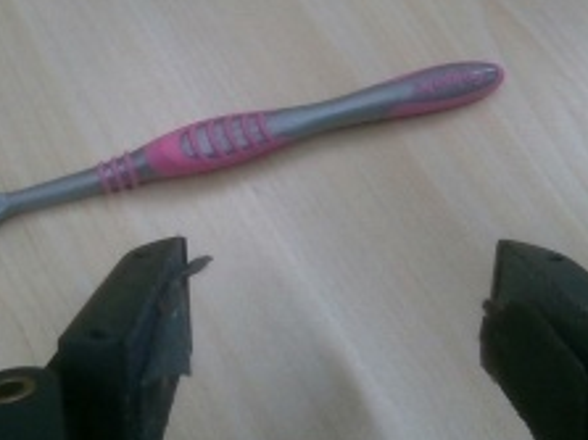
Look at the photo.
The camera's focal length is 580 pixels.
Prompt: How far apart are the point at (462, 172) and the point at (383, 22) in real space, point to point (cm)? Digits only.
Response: 5.9

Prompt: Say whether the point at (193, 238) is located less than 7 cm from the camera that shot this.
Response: No.

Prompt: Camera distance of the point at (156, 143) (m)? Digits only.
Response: 0.150

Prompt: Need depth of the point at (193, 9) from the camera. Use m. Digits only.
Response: 0.182

